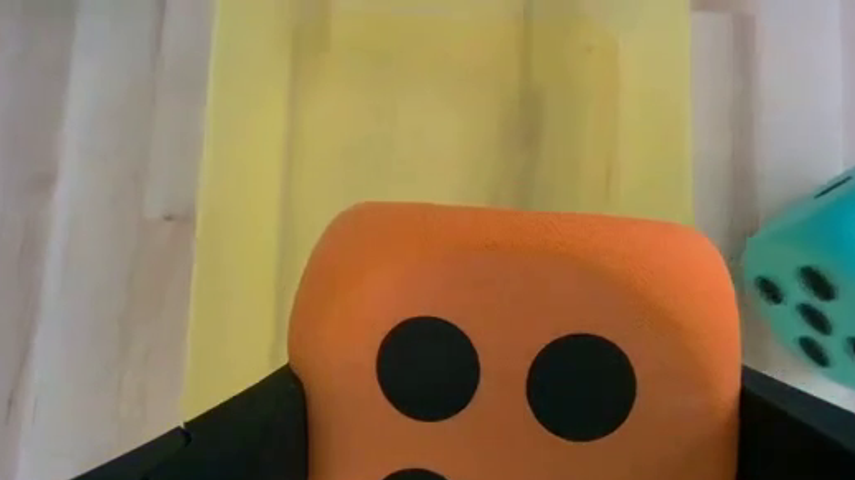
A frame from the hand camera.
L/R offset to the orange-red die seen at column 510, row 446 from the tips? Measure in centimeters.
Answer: For the orange-red die seen at column 510, row 446: 0.3 cm to the left.
